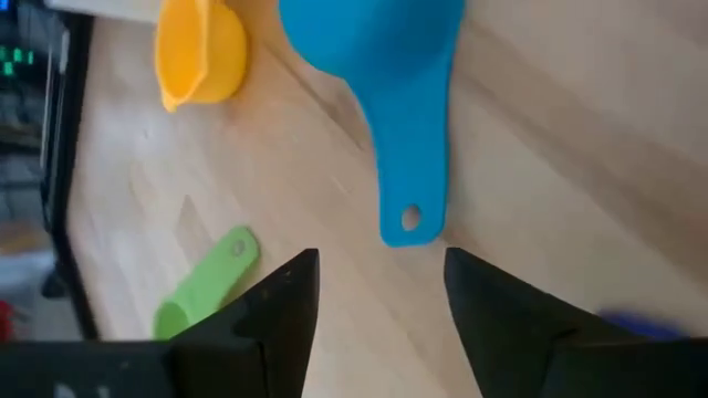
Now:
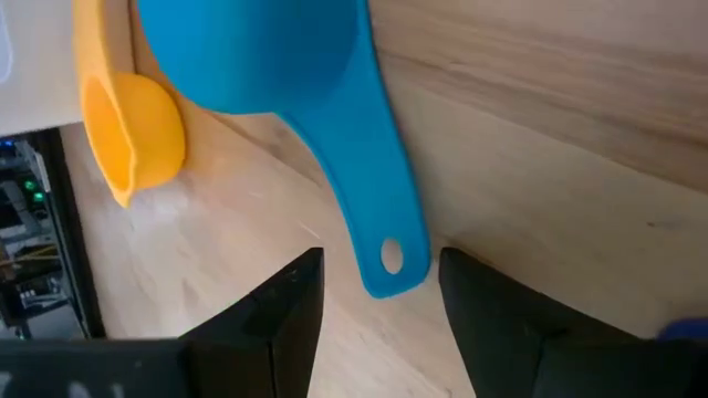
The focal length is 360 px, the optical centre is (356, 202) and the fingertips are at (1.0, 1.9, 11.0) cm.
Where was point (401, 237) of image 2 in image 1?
[423, 206]
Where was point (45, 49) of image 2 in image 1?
out of view
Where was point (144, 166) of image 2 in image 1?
[206, 83]
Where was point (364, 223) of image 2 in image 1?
[394, 188]
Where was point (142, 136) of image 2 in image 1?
[214, 59]
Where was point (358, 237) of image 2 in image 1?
[386, 197]
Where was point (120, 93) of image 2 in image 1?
[210, 17]
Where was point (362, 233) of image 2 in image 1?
[389, 195]
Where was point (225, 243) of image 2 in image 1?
[247, 175]
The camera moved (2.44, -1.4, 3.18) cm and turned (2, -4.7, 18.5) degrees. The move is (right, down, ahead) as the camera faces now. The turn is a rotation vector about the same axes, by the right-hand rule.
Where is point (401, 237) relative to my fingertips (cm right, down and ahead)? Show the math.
Same point in image 1: (423, 206)
Lens distortion: small
Without the rotation = (423, 206) rotated by (-2, 4.7, -18.5) degrees = (453, 192)
Parallax in x = 453 - 401 = 52 px
Pixels from centre = 453 - 356 = 97 px
Depth = (focal length · move right - pixels from centre · move ahead) / parallax = (360 · 2.44 - 97 · 3.18) / 52 = (878.4 - 308.46) / 52 = 569.94 / 52 = 11.0 cm
Right of the camera = (x - centre x) · depth / focal length = (401 - 356) · 11.0 / 360 = 1.4 cm
Down from the camera = (y - centre y) · depth / focal length = (237 - 202) · 11.0 / 360 = 1.1 cm
Offset = (right, down, depth) - fingertips = (1.4, 1.1, 11.0) - (1.0, 1.9, 11.0) = (0.4, -0.8, 0.0) cm
Is that point where the fingertips would close? yes
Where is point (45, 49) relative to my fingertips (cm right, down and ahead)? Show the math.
Same point in image 1: out of view, so can't triangulate
Estimated depth ≈ 18.2 cm
Right of the camera ≈ -16.0 cm
Down from the camera ≈ -7.9 cm
Offset = (right, down, depth) - fingertips = (-16.0, -7.9, 18.2) - (1.0, 1.9, 11.0) = (-17.0, -9.8, 7.2) cm
Is that point where the fingertips would close? no
